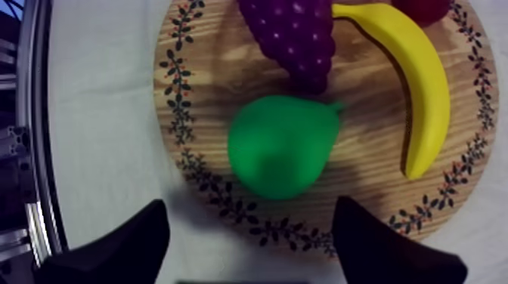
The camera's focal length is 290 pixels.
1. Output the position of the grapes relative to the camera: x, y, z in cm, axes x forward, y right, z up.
(18.2, 1.8, 7.1)
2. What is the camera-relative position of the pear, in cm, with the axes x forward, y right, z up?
(16.6, 1.1, -0.1)
